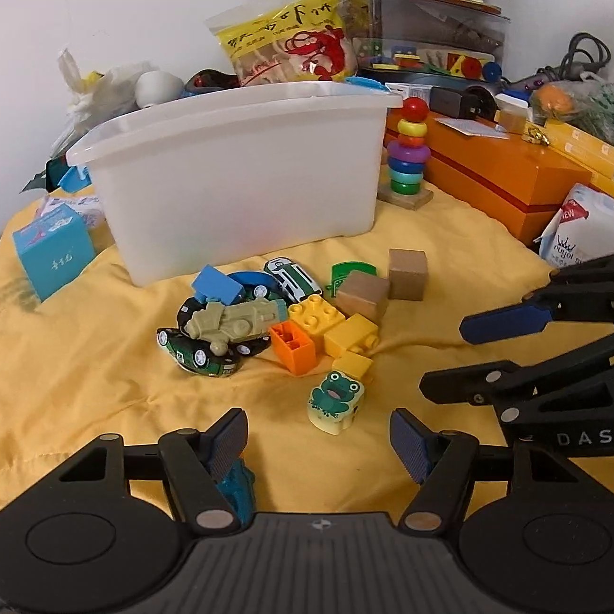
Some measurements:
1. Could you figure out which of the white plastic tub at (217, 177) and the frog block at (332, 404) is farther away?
The white plastic tub.
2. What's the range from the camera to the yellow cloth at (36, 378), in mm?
Approximately 205 millimetres.
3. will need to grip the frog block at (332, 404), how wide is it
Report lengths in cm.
Approximately 2.7 centimetres.
